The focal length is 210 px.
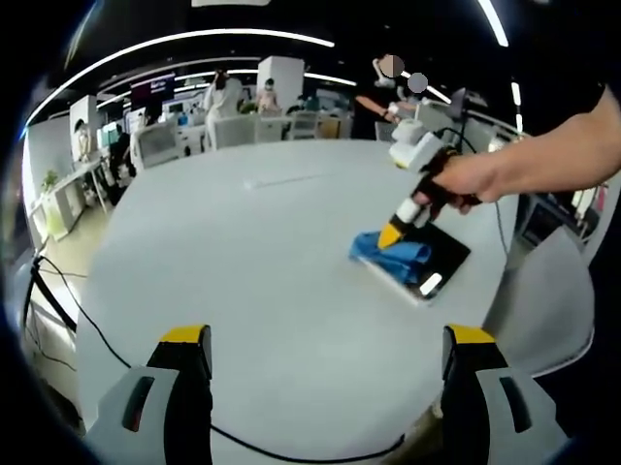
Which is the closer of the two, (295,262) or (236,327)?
(236,327)

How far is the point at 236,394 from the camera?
0.150 m

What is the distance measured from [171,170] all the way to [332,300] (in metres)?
0.891

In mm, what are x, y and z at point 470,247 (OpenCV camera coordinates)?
(347, 25, 392)

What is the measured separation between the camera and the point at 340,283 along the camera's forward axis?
29.2 cm

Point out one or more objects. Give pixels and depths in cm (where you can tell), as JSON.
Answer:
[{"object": "pale chair", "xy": [549, 301]}, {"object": "dark rectangular mirror", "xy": [439, 260]}, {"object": "blue cleaning cloth", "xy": [392, 253], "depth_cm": 30.7}, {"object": "black cable", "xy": [98, 330]}, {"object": "round white table", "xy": [252, 252], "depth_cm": 32.9}]

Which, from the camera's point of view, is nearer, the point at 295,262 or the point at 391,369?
the point at 391,369

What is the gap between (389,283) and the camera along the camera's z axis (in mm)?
295

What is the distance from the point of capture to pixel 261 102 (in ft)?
11.407

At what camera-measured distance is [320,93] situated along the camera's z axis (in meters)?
4.278

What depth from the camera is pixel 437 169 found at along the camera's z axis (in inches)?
9.56

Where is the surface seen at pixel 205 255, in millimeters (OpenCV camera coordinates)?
(-199, 31, 311)

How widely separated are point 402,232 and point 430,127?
4.391ft

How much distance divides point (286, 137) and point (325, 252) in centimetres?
313.7

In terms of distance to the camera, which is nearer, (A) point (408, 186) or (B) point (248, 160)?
(A) point (408, 186)

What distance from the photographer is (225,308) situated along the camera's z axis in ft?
0.774

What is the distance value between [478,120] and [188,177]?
22.058ft

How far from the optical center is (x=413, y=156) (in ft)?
0.802
